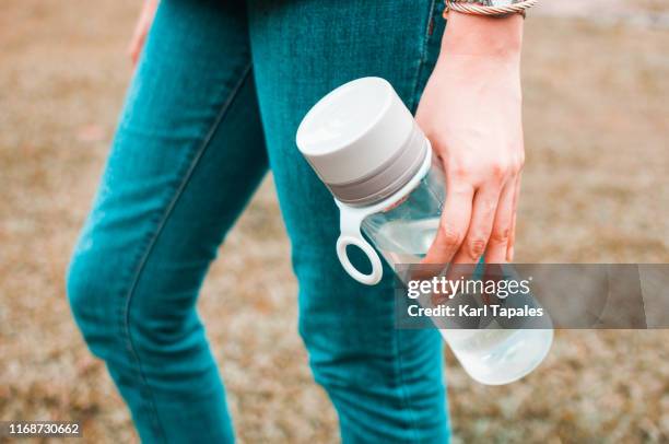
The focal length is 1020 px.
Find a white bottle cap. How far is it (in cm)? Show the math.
Position in the image: (362, 141)
Endpoints: (326, 95), (399, 188)
Apparent span = sqrt((399 - 326)**2 + (188 - 95)**2) = 118 px
True span ~ 6.7 cm
Distance from the camera = focal length * true span / apparent span = 1020 * 6.7 / 118 = 57.9 cm
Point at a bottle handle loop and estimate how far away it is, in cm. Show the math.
Position in the image: (359, 242)
Endpoints: (338, 200), (368, 284)
Apparent span = sqrt((368 - 338)**2 + (284 - 200)**2) = 89 px
True span ~ 5.3 cm
Distance from the camera = focal length * true span / apparent span = 1020 * 5.3 / 89 = 60.7 cm
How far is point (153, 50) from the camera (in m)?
0.744
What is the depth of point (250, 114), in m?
0.731
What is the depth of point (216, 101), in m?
0.722
